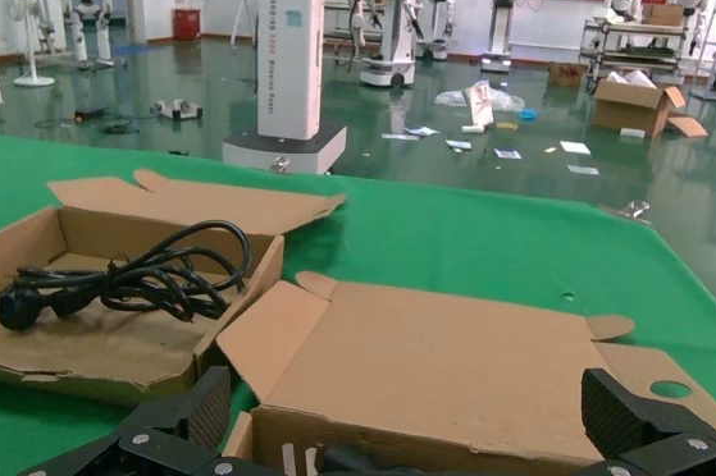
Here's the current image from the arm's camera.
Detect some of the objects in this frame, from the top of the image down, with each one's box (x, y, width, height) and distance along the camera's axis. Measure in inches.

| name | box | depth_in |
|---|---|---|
| red box | [173, 9, 28, 32] | 263.5 |
| metal cart | [579, 19, 108, 65] | 217.8 |
| open cardboard box | [592, 81, 115, 56] | 174.0 |
| clear plastic bag | [434, 88, 91, 25] | 192.4 |

